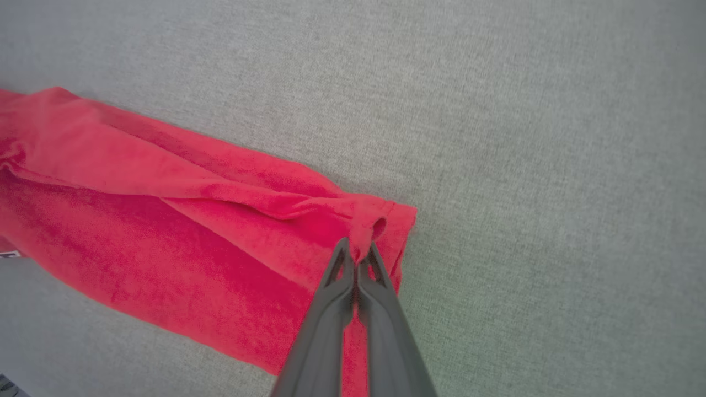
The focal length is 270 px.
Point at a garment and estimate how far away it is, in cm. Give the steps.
Position in the image: (187, 226)
Edges: (148, 321), (218, 140)
Size in the image = √((218 − 148)² + (321 − 140)²) = 194 px
Physical size ≈ 11.9 cm
Distance from the camera = focal length × physical size / size in the image = 270 × 11.9 / 194 = 16.6 cm
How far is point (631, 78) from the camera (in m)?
0.161
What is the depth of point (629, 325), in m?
0.136
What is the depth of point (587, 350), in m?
0.136
